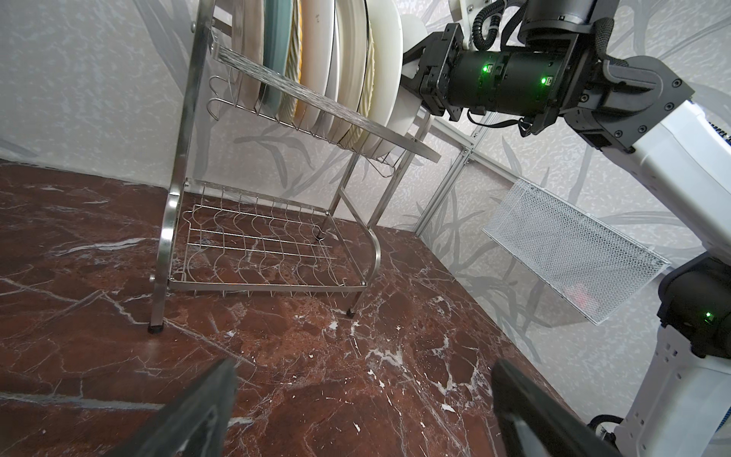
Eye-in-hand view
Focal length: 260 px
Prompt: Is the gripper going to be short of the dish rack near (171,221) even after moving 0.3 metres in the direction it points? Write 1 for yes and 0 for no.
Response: 0

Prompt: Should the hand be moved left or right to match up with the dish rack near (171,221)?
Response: left

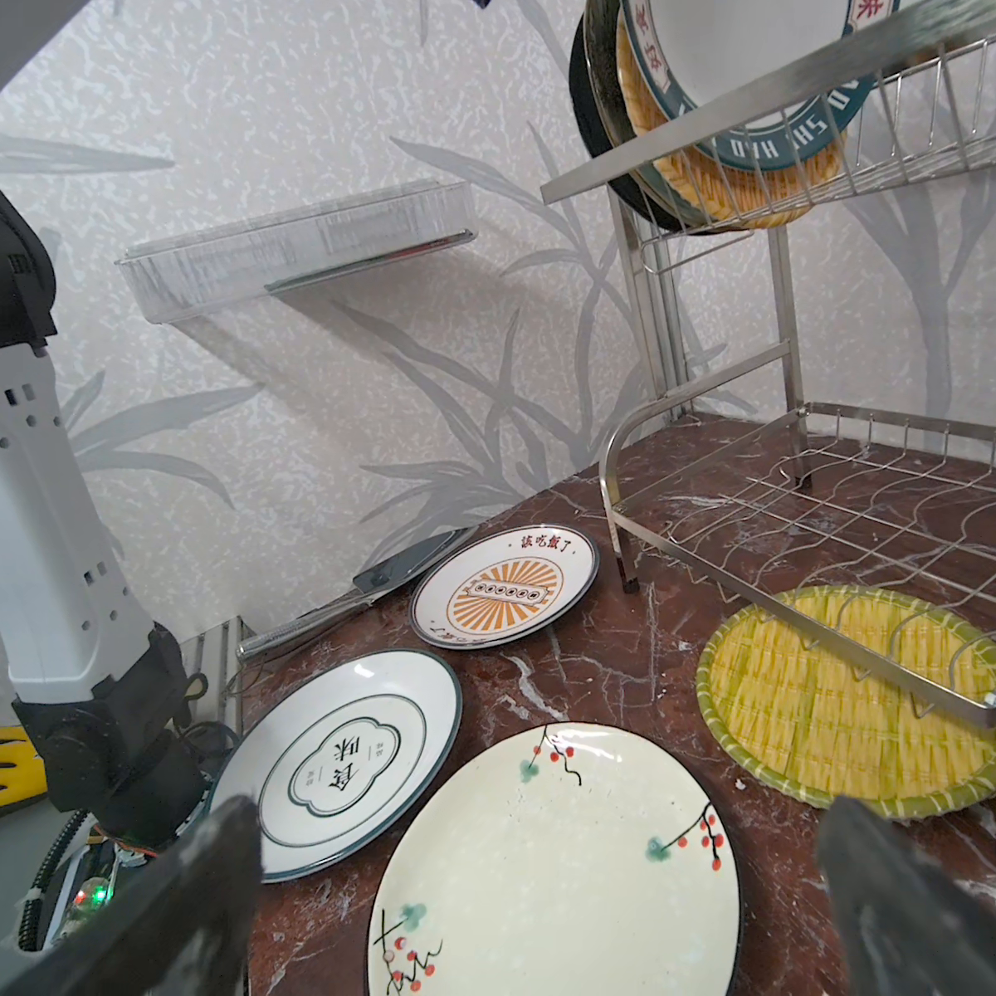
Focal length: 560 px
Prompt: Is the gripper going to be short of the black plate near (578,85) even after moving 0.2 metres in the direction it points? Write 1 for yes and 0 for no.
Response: 1

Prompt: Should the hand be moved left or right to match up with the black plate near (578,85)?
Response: right

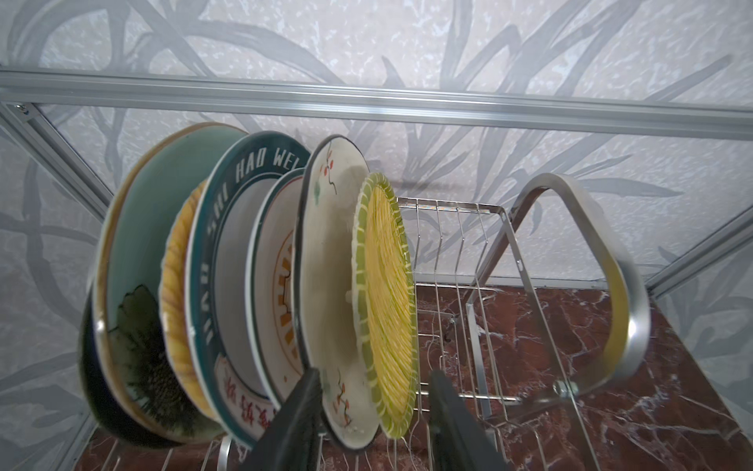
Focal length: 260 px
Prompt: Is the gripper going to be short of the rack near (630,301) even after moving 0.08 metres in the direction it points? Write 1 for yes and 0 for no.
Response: 0

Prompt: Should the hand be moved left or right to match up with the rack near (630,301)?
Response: right

